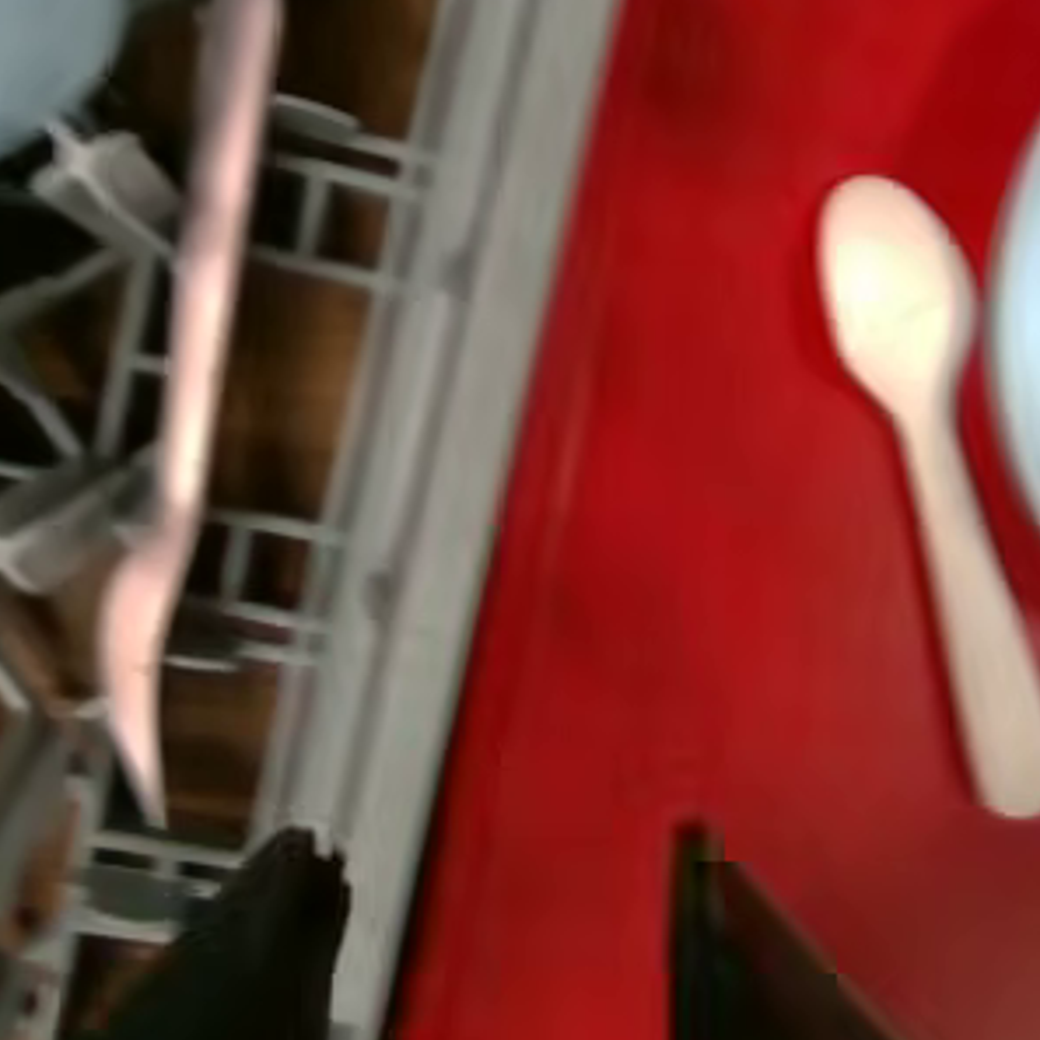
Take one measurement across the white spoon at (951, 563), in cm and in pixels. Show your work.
Physical size ~ 15.5 cm
Edges: (875, 179), (1002, 814)
Size in pixels = sqrt((1002 - 875)**2 + (814 - 179)**2) = 648 px
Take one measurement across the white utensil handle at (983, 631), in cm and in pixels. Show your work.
Physical size ~ 9.9 cm
Edges: (931, 422), (1029, 813)
Size in pixels = sqrt((1029 - 931)**2 + (813 - 422)**2) = 403 px
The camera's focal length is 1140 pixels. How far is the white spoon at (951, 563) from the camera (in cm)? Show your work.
Distance from the camera = focal length * physical size / size in pixels = 1140 * 15.5 / 648 = 27.3 cm
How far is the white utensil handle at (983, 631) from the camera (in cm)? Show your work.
Distance from the camera = focal length * physical size / size in pixels = 1140 * 9.9 / 403 = 28.0 cm
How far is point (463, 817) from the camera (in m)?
0.258
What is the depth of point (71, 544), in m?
0.169
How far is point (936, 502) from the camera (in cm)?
26.7
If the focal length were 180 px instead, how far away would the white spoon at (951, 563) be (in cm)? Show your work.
Distance from the camera = focal length * physical size / size in pixels = 180 * 15.5 / 648 = 4.3 cm
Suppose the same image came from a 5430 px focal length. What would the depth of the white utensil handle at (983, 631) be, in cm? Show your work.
Distance from the camera = focal length * physical size / size in pixels = 5430 * 9.9 / 403 = 133.4 cm
